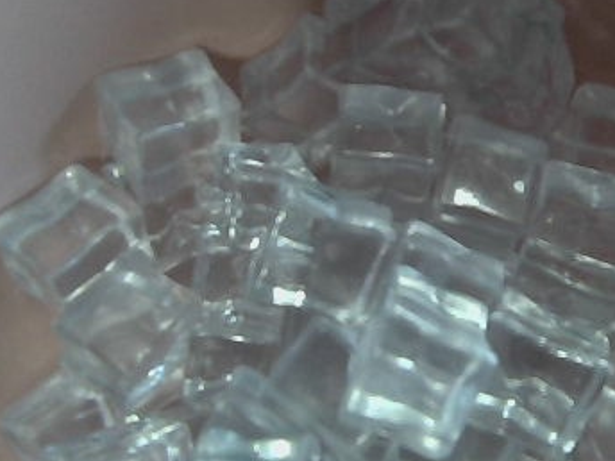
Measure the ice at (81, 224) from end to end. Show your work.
True size ≈ 2.8 cm
Opposite edges: (7, 269), (127, 198)
Size in the image = sqrt((127 - 7)^2 + (269 - 198)^2) = 139 px
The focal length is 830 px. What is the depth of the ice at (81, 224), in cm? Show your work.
Depth = focal length * true size / size in the image = 830 * 2.8 / 139 = 16.7 cm
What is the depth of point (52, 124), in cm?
16.9
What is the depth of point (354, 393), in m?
0.153
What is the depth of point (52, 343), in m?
0.183
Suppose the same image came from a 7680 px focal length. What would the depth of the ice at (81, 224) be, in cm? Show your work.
Depth = focal length * true size / size in the image = 7680 * 2.8 / 139 = 154.7 cm
